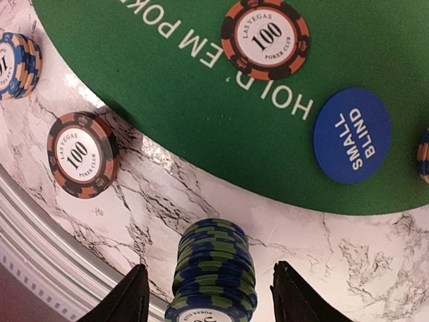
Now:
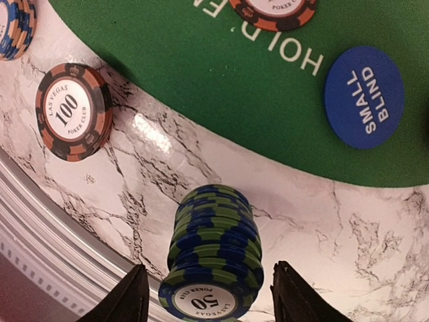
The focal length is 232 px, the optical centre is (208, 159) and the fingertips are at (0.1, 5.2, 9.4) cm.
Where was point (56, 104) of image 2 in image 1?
[67, 150]
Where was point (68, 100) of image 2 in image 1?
[78, 147]
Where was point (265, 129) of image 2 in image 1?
[258, 170]
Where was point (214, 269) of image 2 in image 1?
[213, 295]
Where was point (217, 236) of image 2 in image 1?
[215, 268]
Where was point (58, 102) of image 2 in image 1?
[69, 148]
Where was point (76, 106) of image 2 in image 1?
[86, 153]
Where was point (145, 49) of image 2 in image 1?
[147, 98]
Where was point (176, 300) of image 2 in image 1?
[180, 321]
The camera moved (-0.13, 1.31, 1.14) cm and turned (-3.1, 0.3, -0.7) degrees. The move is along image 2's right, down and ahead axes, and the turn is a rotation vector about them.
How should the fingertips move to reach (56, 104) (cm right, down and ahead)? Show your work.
Same point in image 1: (67, 150)
Lens distortion: too large to triangulate
Depth by eye ≈ 8.3 cm
Right of the camera ≈ -6.5 cm
Down from the camera ≈ -2.3 cm
Offset = (right, down, depth) - fingertips = (-6.5, -2.3, 8.3) - (0.1, 5.2, 9.4) = (-6.6, -7.5, -1.1) cm
Is that point where the fingertips would close? no
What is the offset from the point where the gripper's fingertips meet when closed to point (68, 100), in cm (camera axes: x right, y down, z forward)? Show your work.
Same point in image 1: (78, 147)
Lens distortion: too large to triangulate
Depth by eye ≈ 8.2 cm
Right of the camera ≈ -5.8 cm
Down from the camera ≈ -2.5 cm
Offset = (right, down, depth) - fingertips = (-5.8, -2.5, 8.2) - (0.1, 5.2, 9.4) = (-5.9, -7.7, -1.2) cm
Is that point where the fingertips would close? no
